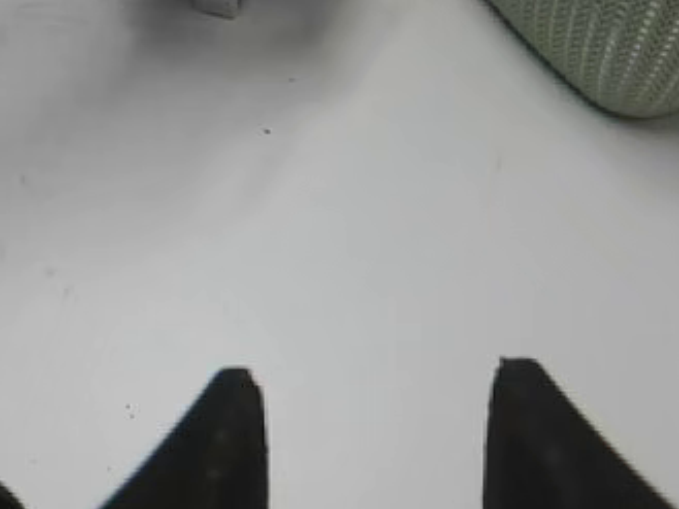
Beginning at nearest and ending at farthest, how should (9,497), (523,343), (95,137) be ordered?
(9,497) < (523,343) < (95,137)

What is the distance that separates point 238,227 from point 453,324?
9.7cm

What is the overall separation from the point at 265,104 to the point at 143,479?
37.4cm

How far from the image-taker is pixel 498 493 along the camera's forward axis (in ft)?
0.36

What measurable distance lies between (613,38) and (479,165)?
0.254 feet

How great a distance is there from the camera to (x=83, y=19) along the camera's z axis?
48.2 centimetres

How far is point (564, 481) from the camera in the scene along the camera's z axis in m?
0.09

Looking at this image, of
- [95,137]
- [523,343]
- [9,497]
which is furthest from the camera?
[95,137]

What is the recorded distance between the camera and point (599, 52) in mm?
426

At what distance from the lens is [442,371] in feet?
1.25

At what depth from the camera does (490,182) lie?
434mm

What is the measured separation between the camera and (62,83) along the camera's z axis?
1.505 feet

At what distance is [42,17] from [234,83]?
0.324 feet

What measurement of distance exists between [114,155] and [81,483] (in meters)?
0.14

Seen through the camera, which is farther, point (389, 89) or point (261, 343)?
point (389, 89)

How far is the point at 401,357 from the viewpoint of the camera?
38.4 cm

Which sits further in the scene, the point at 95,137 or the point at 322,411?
the point at 95,137

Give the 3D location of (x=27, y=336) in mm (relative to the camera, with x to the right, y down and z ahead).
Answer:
(-116, 31, 386)

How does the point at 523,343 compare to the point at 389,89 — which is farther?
the point at 389,89

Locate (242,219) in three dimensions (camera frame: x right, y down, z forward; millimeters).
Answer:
(-40, -14, 419)

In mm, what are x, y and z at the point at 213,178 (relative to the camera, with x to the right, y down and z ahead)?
(-53, -32, 431)

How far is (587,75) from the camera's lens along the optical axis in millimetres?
445
